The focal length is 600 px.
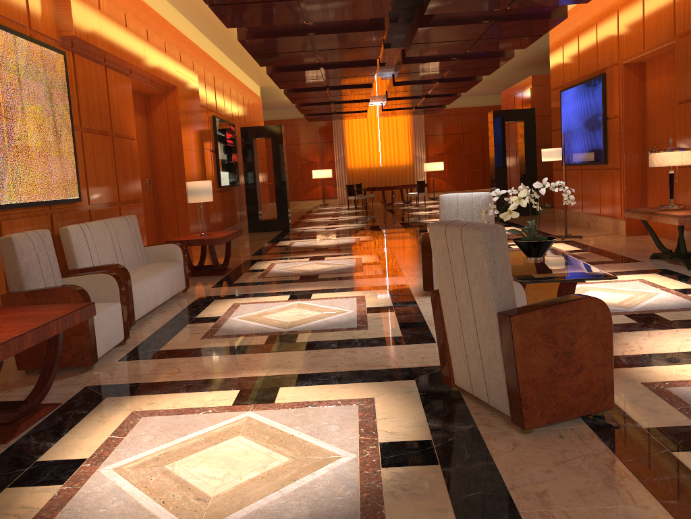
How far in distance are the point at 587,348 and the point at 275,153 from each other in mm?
11913

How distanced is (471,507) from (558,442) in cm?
67

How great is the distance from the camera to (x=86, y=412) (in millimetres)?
3348

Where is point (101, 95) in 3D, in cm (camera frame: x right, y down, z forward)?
(-274, -157, 671)

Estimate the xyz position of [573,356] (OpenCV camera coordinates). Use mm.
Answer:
(1041, 552, 2732)

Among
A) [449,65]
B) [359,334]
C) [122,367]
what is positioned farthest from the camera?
[449,65]

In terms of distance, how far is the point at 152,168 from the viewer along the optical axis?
366 inches

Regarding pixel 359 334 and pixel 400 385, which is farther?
pixel 359 334

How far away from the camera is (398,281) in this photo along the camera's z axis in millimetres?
6735

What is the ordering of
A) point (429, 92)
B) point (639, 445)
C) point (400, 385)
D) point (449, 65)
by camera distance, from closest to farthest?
point (639, 445) < point (400, 385) < point (449, 65) < point (429, 92)

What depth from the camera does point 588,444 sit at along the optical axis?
2596mm

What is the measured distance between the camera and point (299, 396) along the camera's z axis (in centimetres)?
339

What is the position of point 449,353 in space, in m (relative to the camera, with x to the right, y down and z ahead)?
(0.56, 0.64, 3.23)

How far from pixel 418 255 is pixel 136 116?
4621 millimetres

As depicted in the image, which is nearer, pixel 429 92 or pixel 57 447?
pixel 57 447

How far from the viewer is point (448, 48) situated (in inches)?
408

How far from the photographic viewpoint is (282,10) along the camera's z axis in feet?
24.1

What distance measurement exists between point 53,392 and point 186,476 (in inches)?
64.8

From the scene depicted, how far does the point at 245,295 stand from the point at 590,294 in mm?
3474

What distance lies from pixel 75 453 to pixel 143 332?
7.72 feet

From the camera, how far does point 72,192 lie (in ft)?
18.9

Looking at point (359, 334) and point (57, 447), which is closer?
point (57, 447)

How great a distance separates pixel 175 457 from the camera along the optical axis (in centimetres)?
273
